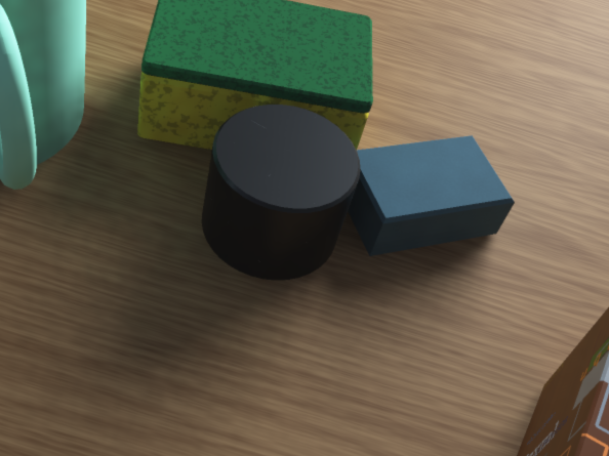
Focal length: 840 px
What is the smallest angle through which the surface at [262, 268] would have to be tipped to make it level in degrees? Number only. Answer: 90
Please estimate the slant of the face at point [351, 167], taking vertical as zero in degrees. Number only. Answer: 90
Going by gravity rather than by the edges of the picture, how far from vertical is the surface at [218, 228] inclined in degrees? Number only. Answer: 0
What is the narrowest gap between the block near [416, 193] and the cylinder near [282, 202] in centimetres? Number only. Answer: 0.7
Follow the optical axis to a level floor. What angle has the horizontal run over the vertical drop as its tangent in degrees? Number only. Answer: 41
